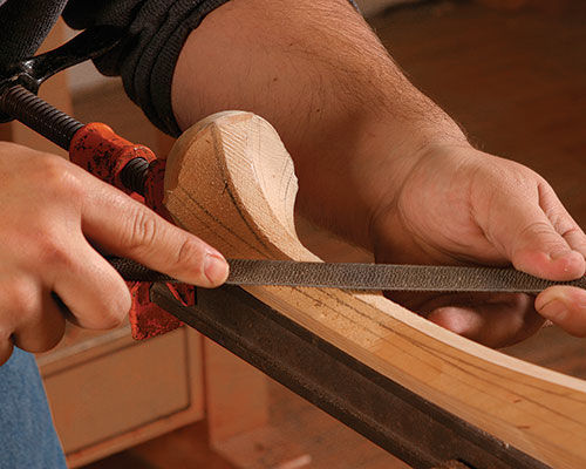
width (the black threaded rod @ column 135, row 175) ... 1.6 centimeters
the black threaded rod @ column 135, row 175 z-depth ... 67.0 centimeters
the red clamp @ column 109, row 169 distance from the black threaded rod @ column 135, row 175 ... 1.4 centimeters
